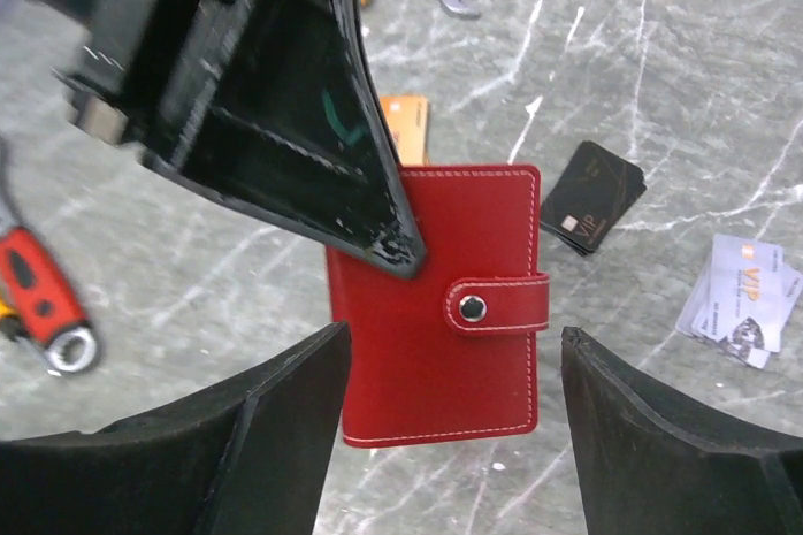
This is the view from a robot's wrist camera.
How far into the scene is the thin credit card seen at (599, 189), counting from the camera?
A) 6.7in
B) 16.0in
C) 10.4in
D) 24.7in

B) 16.0in

Would the thin credit card seen at (599, 189) go between two walls 1in apart?
A) No
B) Yes

A) No

